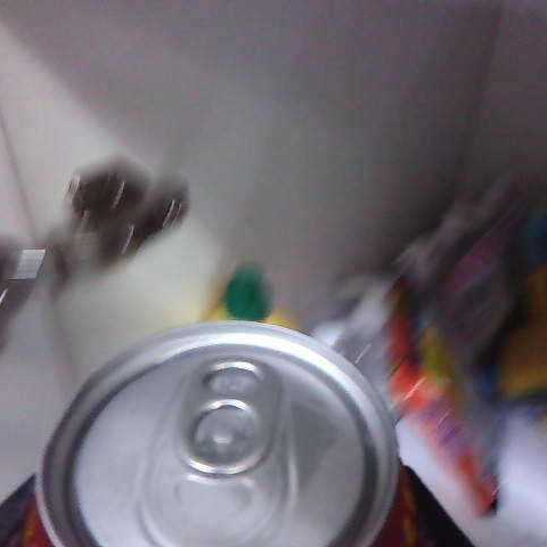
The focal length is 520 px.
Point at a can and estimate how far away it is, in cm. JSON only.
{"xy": [228, 433], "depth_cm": 8.3}
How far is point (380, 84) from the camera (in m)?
0.41
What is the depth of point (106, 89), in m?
0.21
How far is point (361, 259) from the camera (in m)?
0.50
